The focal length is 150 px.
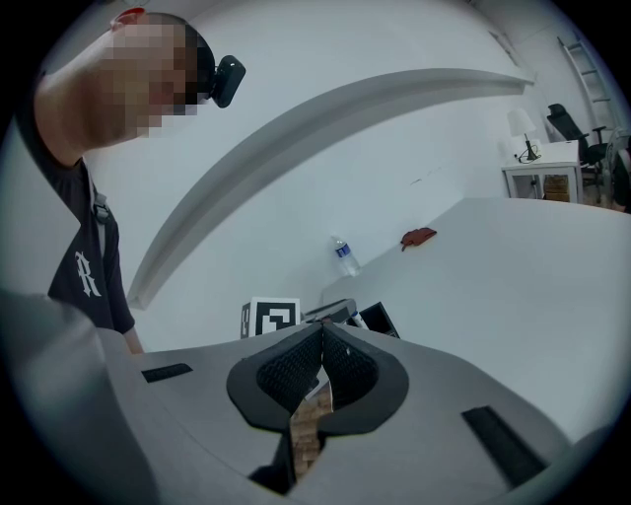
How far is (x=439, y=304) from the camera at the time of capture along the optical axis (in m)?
0.314

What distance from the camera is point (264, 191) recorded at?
24.19 inches

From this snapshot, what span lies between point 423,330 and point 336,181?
0.616 metres

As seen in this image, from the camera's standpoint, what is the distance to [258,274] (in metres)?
0.715

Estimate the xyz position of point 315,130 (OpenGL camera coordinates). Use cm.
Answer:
(-1.1, 52.6, -55.5)

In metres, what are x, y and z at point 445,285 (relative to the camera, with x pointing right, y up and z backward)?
(0.365, -0.102, -0.344)

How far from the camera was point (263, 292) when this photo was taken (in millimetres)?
742

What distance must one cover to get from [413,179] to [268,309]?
2.625 feet

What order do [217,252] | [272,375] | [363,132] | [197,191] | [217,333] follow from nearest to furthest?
1. [272,375]
2. [197,191]
3. [363,132]
4. [217,252]
5. [217,333]

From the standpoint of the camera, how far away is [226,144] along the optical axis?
42.5 centimetres

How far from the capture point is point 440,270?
39.7 centimetres

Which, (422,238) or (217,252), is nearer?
(422,238)

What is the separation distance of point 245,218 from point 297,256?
304mm

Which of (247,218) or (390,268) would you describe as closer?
(390,268)

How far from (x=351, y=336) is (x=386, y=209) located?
0.688 meters

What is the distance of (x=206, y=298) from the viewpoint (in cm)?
75.1

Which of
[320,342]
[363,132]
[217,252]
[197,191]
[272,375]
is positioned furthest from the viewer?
[217,252]

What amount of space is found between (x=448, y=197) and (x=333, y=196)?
63.4 centimetres

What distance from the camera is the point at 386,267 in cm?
59.6

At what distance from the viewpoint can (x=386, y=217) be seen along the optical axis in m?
0.659

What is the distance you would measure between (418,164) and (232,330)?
1429 millimetres

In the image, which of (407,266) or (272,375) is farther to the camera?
(407,266)

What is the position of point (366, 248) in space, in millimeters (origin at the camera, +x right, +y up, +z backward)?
(234, 9, -695)
